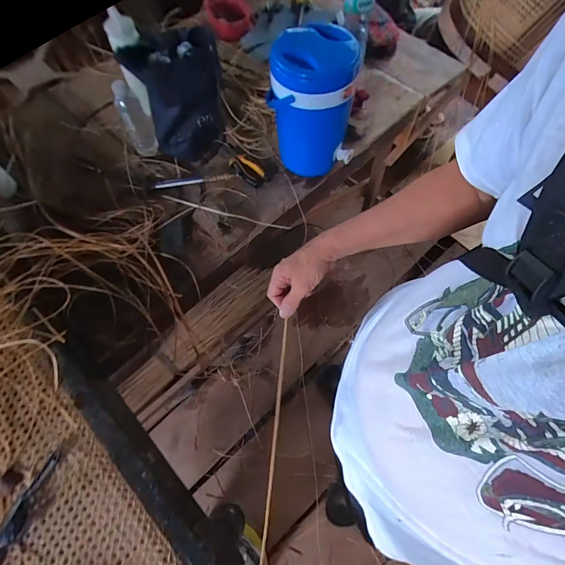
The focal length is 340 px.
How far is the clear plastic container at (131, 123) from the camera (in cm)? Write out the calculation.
Endpoints: (120, 79), (150, 156)
True span: about 20.1 cm
Span in the image = sqrt((150 - 120)^2 + (156 - 79)^2) = 83 px
Depth = focal length * true span / span in the image = 340 * 20.1 / 83 = 82.3 cm
